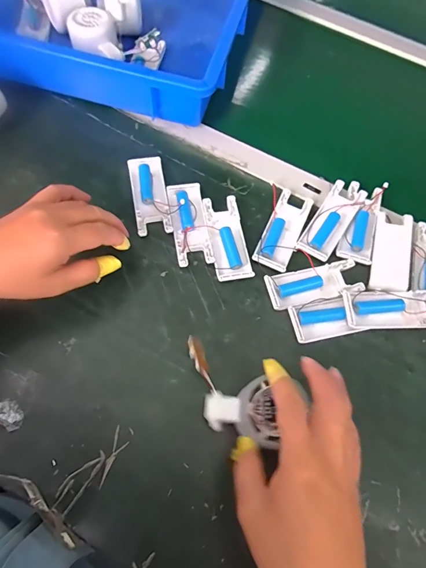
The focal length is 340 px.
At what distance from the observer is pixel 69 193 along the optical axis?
0.330 m

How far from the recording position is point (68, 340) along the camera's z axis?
1.115 ft

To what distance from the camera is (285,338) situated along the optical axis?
0.356 metres

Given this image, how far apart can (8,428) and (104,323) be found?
0.396 ft

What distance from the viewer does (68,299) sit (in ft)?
1.153

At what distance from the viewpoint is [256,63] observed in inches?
25.71

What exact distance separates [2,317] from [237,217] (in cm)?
26.9

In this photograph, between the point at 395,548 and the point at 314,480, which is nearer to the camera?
the point at 314,480

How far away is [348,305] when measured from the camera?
357 mm

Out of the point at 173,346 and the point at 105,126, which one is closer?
the point at 173,346

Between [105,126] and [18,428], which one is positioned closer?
[18,428]

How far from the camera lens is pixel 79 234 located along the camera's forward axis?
291 millimetres

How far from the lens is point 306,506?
0.214 metres

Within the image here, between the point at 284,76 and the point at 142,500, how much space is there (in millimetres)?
735

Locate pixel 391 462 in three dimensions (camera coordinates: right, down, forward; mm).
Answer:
(165, 165, 318)

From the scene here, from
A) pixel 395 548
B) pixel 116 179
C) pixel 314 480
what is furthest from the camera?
pixel 116 179

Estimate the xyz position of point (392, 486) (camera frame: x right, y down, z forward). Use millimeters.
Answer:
(163, 184, 312)

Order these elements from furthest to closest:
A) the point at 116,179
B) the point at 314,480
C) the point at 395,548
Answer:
1. the point at 116,179
2. the point at 395,548
3. the point at 314,480

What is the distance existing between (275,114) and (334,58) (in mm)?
145

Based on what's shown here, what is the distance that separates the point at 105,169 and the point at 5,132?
0.133 meters

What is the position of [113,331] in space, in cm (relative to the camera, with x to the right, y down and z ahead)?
(-10.0, 4.8, 34.5)

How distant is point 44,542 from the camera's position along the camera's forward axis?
0.280 meters

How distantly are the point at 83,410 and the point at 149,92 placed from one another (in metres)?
0.353
